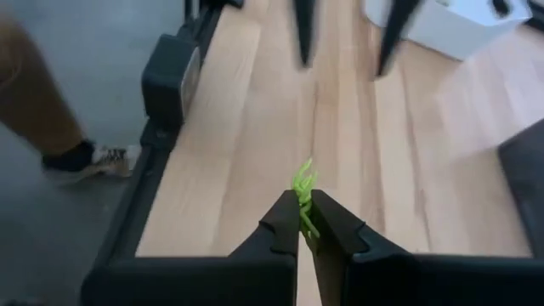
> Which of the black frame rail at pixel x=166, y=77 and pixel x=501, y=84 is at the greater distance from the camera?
Pixel x=501, y=84 is deeper.
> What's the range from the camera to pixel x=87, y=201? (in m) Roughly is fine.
I'd say 0.90 m.
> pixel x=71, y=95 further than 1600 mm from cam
no
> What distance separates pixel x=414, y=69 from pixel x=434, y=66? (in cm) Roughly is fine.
Around 4 cm.
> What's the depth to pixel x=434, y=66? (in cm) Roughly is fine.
Maybe 38 cm.
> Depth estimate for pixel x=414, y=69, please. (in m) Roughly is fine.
It's about 0.36 m away.
